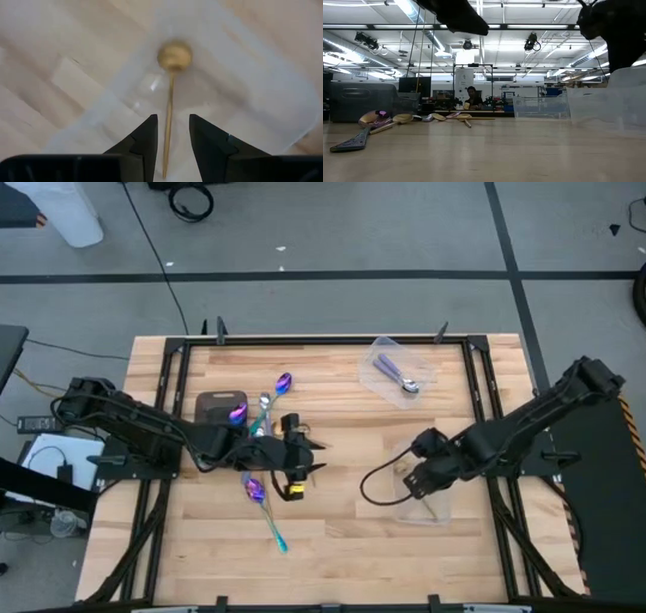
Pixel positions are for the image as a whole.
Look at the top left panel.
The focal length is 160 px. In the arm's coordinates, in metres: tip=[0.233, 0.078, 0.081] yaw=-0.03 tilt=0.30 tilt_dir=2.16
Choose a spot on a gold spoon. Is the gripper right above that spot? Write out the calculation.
Gold spoon: at (171, 96)
Spot straight below the gripper: (183, 98)
Error right in the image ≈ -0.015 m
Error up in the image ≈ 0.002 m
Image right, in the arm's axes = (cos(yaw), sin(yaw)) = (cos(-0.03), sin(-0.03)) = (1.000, -0.030)
Image up, in the arm's axes = (-sin(yaw), cos(yaw)) = (0.030, 1.000)
Move = error right · image right + error up · image up = -0.015 · (1.000, -0.030) + 0.002 · (0.030, 1.000) = (-0.015, 0.002) m
Goal = tip + move = (0.233, 0.078) + (-0.015, 0.002) = (0.218, 0.080) m
Length of the move = √((-0.015)² + 0.002²) = 0.015 m
Lined up (within 0.02 m)? 0.015 < 0.02, so yes
